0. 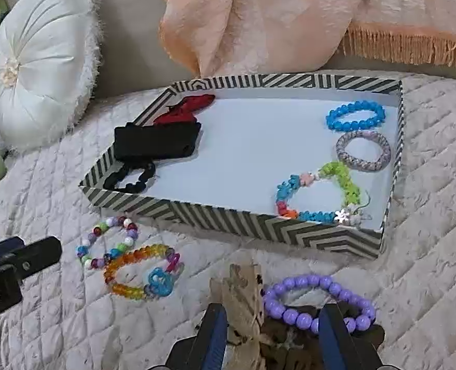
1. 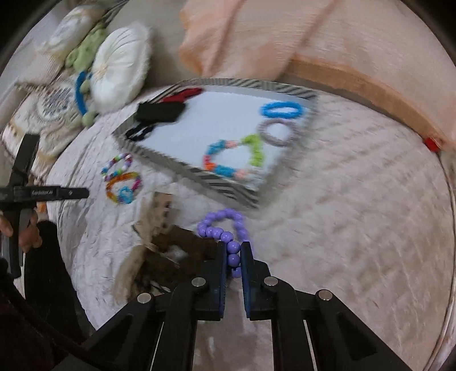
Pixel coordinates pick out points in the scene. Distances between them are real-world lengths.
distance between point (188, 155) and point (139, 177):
7.9 centimeters.
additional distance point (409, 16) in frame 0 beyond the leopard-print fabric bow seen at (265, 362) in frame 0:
18.3 centimeters.
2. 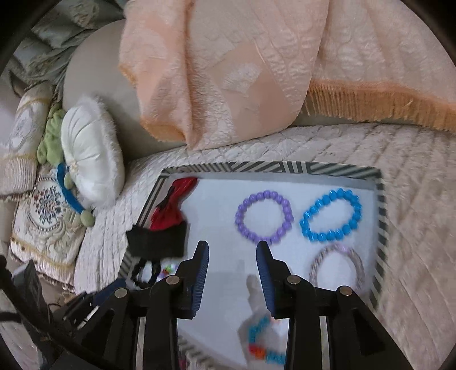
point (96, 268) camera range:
34.9 centimeters.
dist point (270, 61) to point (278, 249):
21.4 centimeters.
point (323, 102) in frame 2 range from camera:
17.7 centimeters.
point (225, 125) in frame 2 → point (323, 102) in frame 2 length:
16.2 centimeters.
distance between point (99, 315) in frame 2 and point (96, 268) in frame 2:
44.5 centimeters.
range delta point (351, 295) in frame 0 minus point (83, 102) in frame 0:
-38.0 centimeters.
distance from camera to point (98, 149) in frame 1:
34.4 centimeters.
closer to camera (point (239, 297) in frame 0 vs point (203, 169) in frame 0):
Point (239, 297) in frame 0.
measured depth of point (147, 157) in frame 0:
38.2 centimeters.
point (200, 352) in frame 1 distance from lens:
10.7 centimeters.
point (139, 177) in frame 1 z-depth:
22.9 centimeters.
